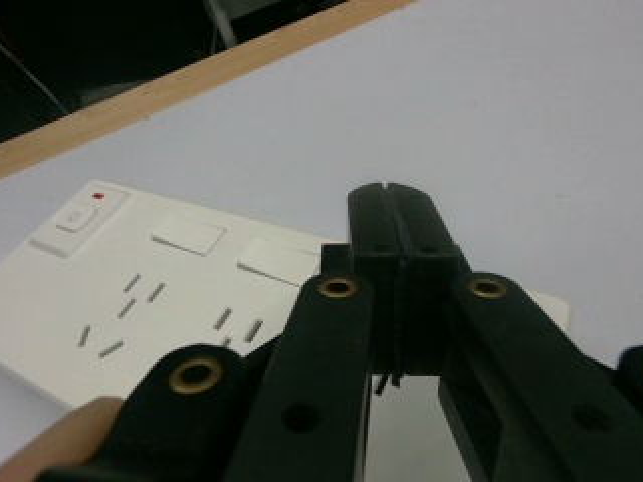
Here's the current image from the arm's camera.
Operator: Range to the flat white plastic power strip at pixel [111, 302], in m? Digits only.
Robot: 0.164
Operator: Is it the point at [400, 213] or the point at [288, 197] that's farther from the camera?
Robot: point at [288, 197]
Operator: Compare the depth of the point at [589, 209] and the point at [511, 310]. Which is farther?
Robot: point at [589, 209]
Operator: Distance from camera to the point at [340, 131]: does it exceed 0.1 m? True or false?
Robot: true
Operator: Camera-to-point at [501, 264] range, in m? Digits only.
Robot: 0.161
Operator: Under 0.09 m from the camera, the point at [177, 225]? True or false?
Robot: false
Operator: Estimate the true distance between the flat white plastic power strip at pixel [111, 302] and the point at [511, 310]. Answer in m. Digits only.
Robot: 0.143
